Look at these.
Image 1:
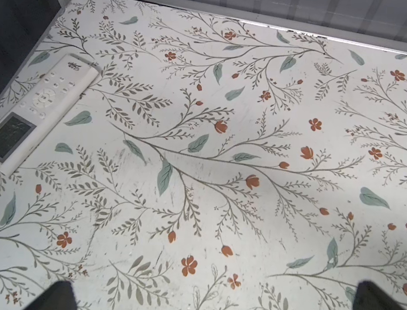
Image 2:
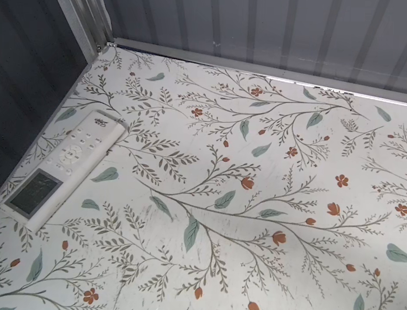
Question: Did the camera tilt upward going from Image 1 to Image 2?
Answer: yes

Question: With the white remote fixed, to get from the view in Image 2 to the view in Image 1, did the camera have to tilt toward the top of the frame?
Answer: no

